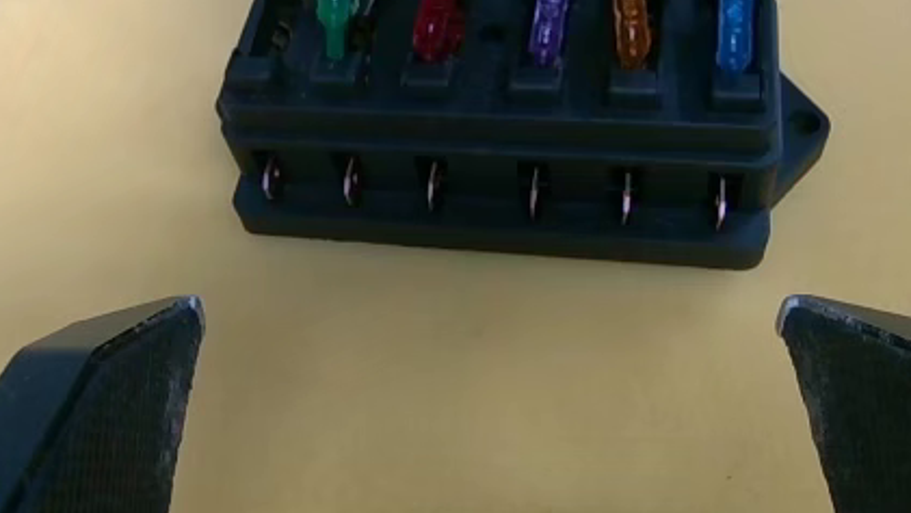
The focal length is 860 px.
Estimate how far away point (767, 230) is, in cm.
13.8
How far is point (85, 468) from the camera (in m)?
0.070
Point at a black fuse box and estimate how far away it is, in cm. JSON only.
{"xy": [665, 161], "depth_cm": 13.4}
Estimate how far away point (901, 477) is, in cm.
7.8
